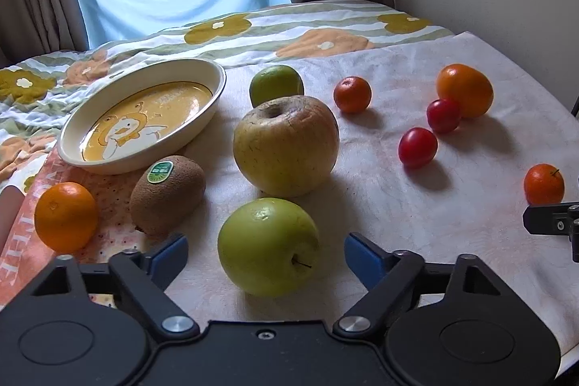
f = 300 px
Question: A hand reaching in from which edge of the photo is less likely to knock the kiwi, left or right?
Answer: Right

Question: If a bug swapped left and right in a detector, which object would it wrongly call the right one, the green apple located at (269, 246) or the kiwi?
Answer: The kiwi

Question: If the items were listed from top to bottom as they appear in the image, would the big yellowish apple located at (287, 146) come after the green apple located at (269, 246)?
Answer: No

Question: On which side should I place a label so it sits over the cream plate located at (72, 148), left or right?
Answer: Left

